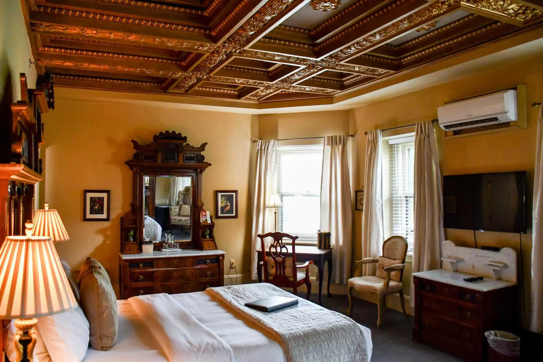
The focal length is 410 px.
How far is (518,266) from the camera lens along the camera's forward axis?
151 inches

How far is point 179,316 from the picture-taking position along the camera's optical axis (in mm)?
2898

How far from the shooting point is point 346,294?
606cm

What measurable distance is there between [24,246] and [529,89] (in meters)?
4.22

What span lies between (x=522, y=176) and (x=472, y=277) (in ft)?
3.44

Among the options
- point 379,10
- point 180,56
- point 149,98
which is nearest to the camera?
point 379,10

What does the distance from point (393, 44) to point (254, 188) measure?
2.99 m

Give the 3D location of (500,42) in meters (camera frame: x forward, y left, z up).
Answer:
(3.66, -2.03, 1.23)

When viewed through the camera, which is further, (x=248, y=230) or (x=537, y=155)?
(x=248, y=230)

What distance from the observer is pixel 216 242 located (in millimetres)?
6207

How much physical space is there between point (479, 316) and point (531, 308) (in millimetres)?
432

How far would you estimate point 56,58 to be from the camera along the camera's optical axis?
427 cm

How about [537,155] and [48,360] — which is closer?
[48,360]

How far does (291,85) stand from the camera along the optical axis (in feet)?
17.5

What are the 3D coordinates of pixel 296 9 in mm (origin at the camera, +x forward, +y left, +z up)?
(3107, -188, 1294)

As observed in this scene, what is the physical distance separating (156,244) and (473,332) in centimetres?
400

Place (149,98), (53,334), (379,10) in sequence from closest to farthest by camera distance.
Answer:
(53,334) → (379,10) → (149,98)

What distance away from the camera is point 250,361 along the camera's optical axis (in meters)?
2.46

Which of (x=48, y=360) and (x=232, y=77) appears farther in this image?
(x=232, y=77)

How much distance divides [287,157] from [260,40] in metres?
2.82

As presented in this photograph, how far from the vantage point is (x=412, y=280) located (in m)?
4.58

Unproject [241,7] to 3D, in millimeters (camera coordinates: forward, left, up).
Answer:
(3248, 239, 1371)

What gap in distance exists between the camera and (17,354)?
157 cm
